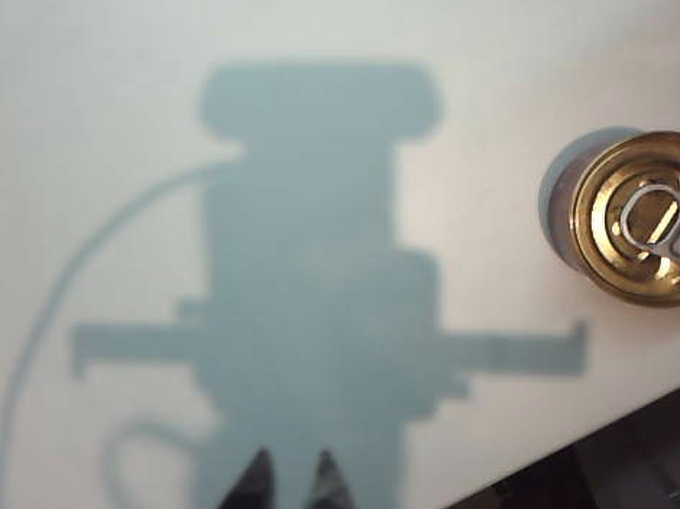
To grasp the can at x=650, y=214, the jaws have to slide right.
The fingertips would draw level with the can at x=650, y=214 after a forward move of 11.7 cm.
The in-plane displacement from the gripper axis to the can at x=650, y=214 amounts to 10.0 cm to the right and 2.1 cm down.
